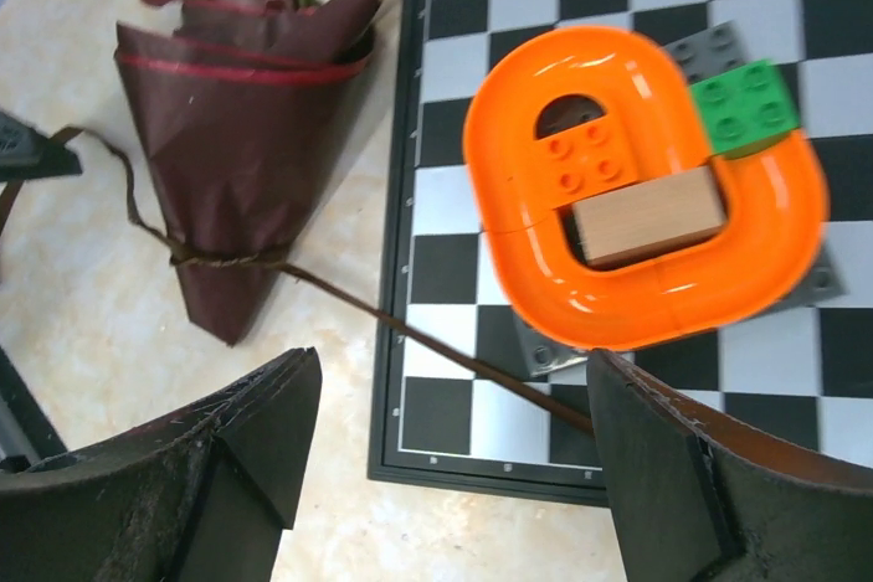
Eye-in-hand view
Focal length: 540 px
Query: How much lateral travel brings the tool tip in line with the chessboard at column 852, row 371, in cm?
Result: From here, 15.6cm to the right.
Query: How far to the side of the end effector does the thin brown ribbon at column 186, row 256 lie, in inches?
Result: Should be 5.5in to the left.
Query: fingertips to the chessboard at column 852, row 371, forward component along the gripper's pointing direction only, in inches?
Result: 1.1in ahead.
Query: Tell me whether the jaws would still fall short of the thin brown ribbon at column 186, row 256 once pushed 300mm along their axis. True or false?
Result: false
